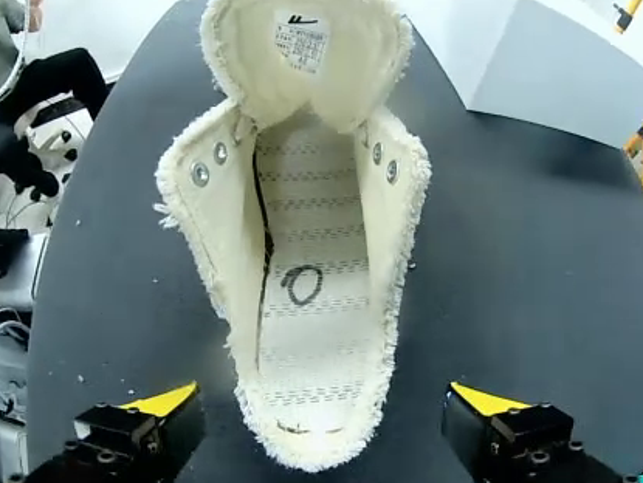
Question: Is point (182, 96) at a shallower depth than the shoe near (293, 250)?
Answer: No

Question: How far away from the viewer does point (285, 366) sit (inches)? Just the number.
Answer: 6.4

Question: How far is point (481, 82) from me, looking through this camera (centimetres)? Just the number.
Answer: 25.9

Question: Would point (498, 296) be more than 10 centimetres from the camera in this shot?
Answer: Yes

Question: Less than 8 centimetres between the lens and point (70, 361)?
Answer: No

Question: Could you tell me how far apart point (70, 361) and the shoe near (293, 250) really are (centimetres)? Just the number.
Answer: 17.3

